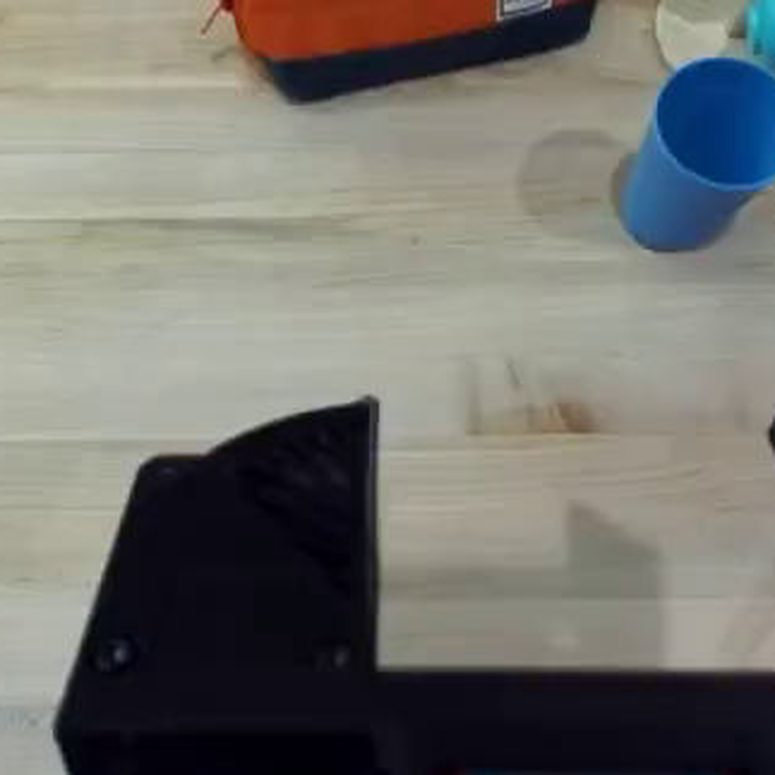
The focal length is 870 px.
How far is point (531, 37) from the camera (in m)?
0.557
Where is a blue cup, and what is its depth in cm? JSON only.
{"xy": [721, 147], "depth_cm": 50.0}
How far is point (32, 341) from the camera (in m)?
0.518
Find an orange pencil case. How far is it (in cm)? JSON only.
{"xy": [370, 5], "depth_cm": 50.7}
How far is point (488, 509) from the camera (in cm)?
48.8
